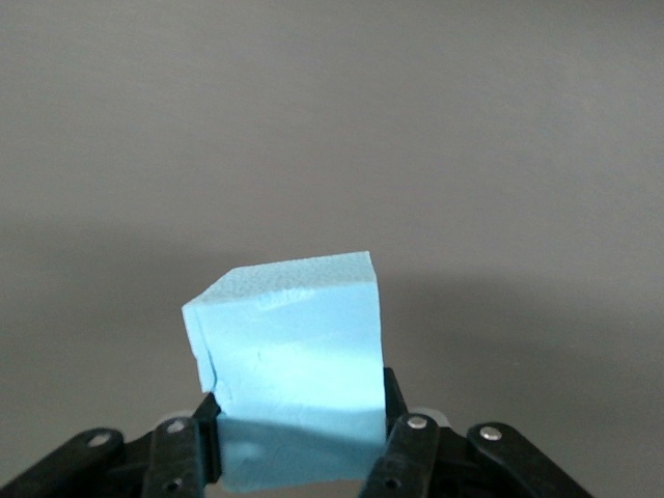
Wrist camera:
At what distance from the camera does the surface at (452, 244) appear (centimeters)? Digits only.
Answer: 33.6
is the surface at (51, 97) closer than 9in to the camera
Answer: no
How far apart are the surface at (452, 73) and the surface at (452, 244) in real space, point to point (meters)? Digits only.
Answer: 0.134
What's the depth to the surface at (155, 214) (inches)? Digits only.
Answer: 13.1
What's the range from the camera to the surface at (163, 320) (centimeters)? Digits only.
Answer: 35.5
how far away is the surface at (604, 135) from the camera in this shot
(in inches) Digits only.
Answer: 12.5
